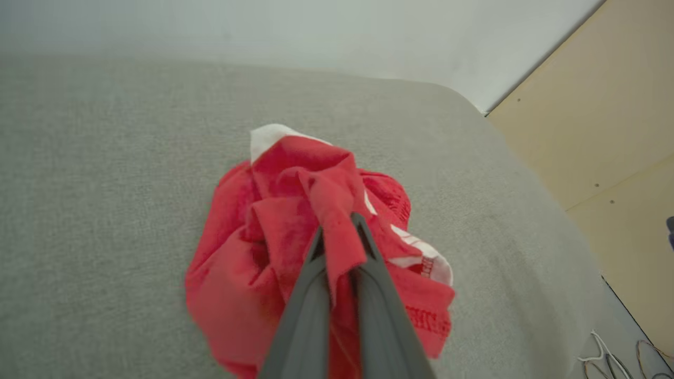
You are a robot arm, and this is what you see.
Quick one: depth of the surface at x=117, y=210? Report lengths in cm. Answer in a sentence.
From where the picture was taken, the surface at x=117, y=210 is about 16.3 centimeters away.
Is the surface at x=475, y=62 further away from the camera than the surface at x=47, y=204? Yes or no?
yes
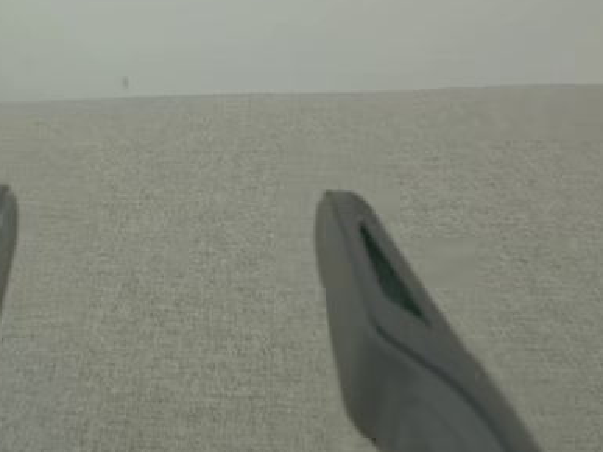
Quick one: depth of the surface at x=279, y=237? Report lengths in cm. Answer in a sentence.
From where the picture was taken, the surface at x=279, y=237 is about 30.5 centimeters away.
Is the surface at x=81, y=131 further away from the camera than the surface at x=424, y=231? Yes or no?
yes
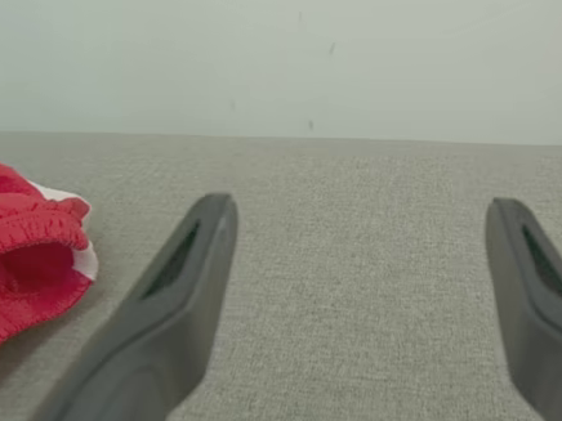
Quick one: depth of the surface at x=398, y=286? Report lengths in cm. Answer in a sentence.
From where the picture was taken, the surface at x=398, y=286 is about 29.2 centimeters away.
Is the surface at x=340, y=314 further away from the camera than the surface at x=379, y=113? Yes or no?
no
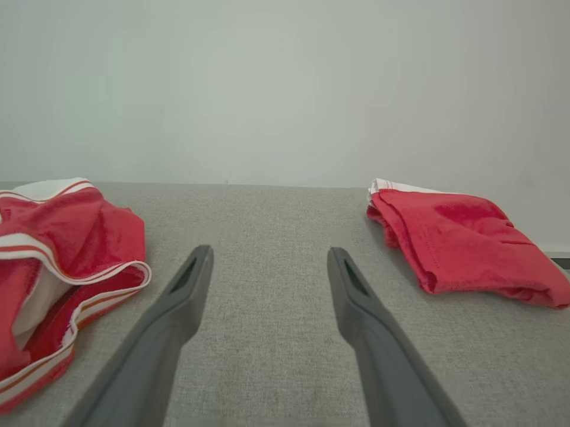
Quick one: depth of the garment near x=13, y=285? Report lengths in cm. Answer in a sentence.
From where the picture was taken, the garment near x=13, y=285 is about 14.8 centimeters away.
Is the surface at x=414, y=316 further away from the camera than the surface at x=365, y=350? Yes or no?
yes
